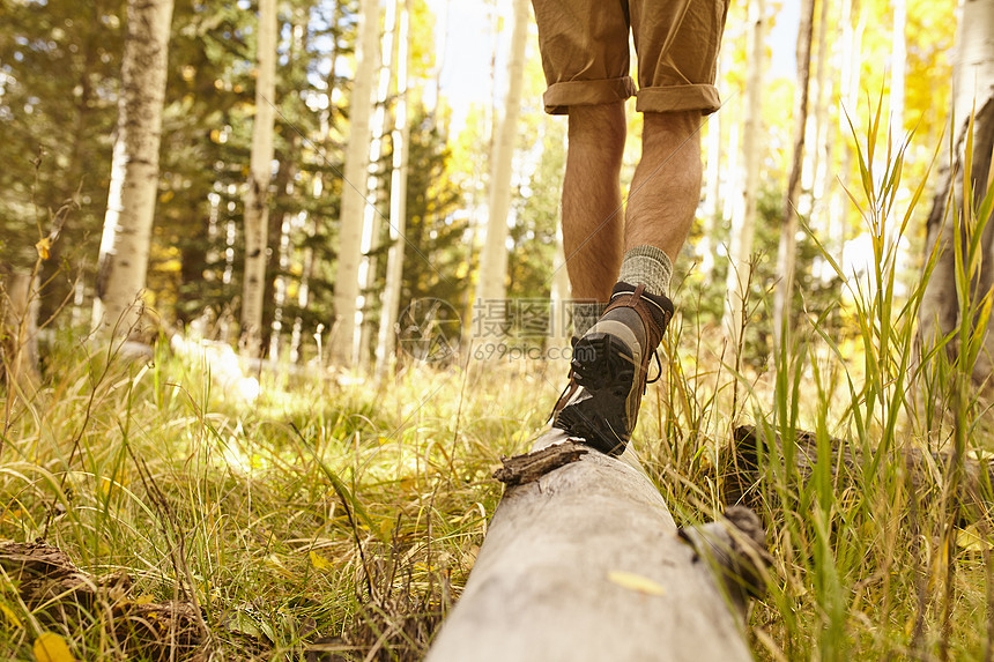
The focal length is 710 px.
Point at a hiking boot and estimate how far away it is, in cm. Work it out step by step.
Position in the image: (613, 369)
Edge pixels: (585, 440), (643, 285)
Apparent size = sqrt((643 - 585)^2 + (440 - 285)^2) = 165 px
Actual size ≈ 25.0 cm
Distance from the camera = focal length * actual size / apparent size = 710 * 25.0 / 165 = 107.6 cm
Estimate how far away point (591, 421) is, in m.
1.05
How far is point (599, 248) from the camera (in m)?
1.41
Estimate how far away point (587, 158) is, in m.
1.38
